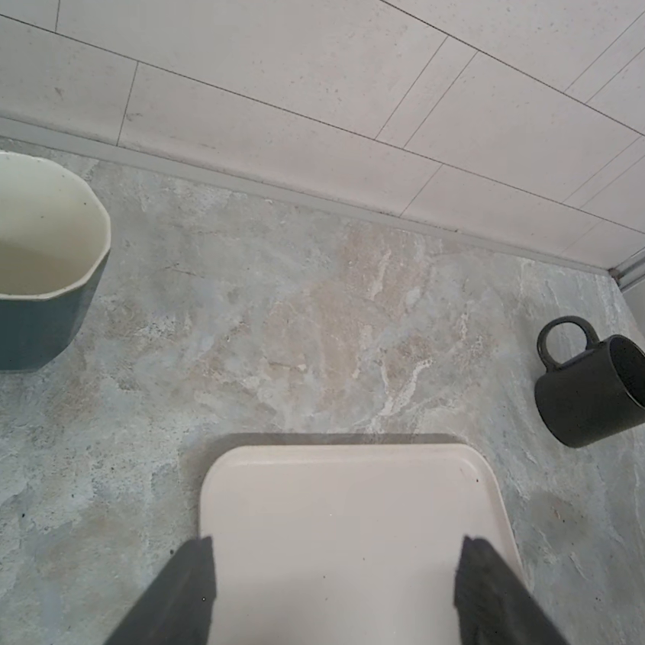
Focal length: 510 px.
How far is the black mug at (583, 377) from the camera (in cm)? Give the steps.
Real span ≈ 11.8 cm
Endpoints: (535, 396), (644, 353)
Span in pixels = √((644 - 535)² + (396 - 353)²) = 117 px
Distance from the camera = focal length × real span / span in pixels = 510 × 11.8 / 117 = 51.4 cm
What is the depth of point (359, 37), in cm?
44.0
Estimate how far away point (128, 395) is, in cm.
34.8
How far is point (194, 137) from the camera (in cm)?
49.0
